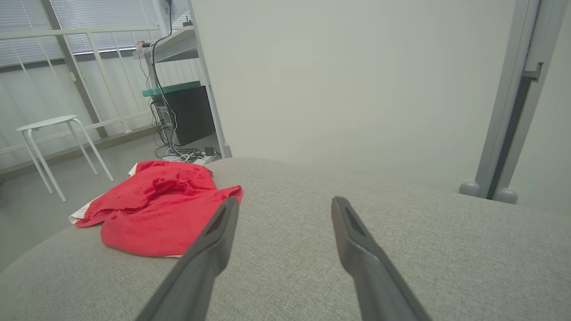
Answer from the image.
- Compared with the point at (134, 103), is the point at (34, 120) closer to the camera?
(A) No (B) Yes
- B
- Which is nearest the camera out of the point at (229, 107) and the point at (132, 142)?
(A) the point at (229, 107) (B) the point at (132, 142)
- A
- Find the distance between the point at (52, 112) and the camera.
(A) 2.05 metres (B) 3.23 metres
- A
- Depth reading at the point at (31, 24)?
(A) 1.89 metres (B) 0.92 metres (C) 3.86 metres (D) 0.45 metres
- A
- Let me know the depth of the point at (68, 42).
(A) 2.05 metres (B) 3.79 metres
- A
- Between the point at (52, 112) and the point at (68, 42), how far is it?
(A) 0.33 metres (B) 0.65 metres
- B
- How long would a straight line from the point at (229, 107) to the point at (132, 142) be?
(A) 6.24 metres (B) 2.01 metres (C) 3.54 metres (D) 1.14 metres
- B
